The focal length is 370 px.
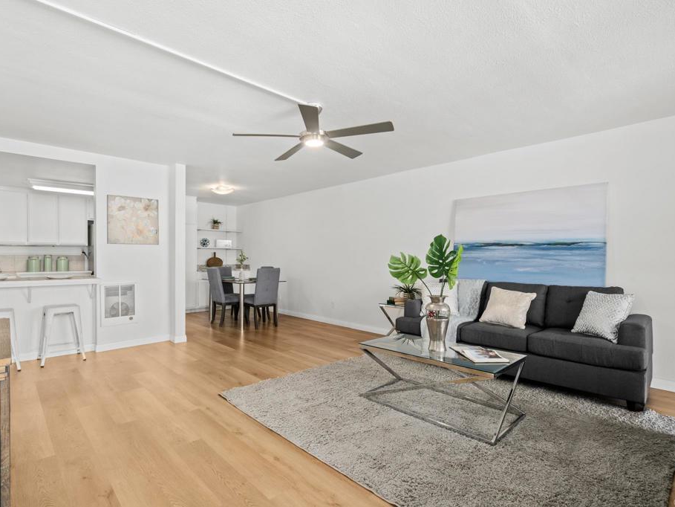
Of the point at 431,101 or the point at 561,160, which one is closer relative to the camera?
the point at 431,101

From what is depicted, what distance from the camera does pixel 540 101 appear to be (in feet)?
9.92

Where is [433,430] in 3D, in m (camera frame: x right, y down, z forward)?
(0.64, 1.19, 2.47)

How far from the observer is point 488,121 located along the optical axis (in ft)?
11.3

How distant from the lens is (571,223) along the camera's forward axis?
12.7 feet

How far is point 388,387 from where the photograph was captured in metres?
3.27

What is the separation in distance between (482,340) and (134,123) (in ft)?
13.0

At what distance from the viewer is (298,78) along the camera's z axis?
8.43 feet

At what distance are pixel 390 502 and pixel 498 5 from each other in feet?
8.28

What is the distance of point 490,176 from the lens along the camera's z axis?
4555 mm

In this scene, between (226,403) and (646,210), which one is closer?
(226,403)

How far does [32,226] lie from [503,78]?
6.68m

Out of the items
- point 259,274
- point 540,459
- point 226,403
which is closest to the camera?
point 540,459

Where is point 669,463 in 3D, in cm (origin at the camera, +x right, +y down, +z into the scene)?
(187, 118, 210)

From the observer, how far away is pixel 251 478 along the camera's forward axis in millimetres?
1955

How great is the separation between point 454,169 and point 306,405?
3565 millimetres

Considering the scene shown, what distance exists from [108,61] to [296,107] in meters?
1.35

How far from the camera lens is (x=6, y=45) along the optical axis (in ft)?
7.04

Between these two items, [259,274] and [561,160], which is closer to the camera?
[561,160]

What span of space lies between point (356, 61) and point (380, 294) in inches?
151

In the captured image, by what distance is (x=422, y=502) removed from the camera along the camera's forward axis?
175 centimetres

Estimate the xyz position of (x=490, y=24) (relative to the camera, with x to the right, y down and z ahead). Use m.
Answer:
(0.84, -1.26, 2.03)

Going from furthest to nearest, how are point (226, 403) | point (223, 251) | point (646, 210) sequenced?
point (223, 251) > point (646, 210) > point (226, 403)
